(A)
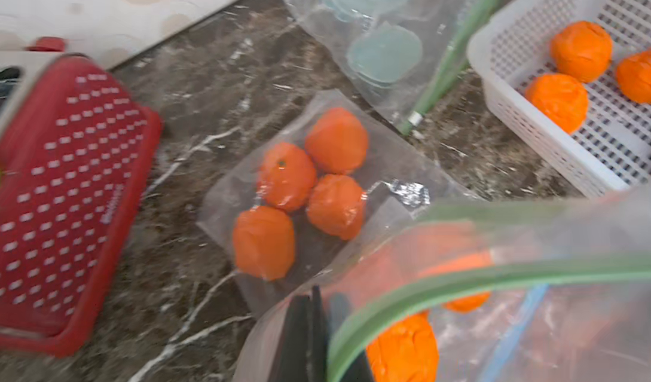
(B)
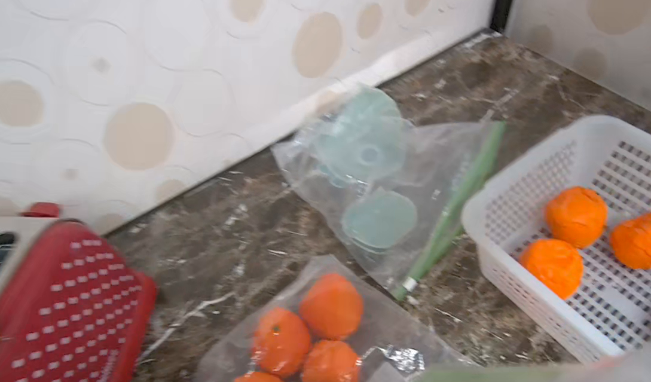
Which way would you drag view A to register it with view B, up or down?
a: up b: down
b
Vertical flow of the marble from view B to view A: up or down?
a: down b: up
b
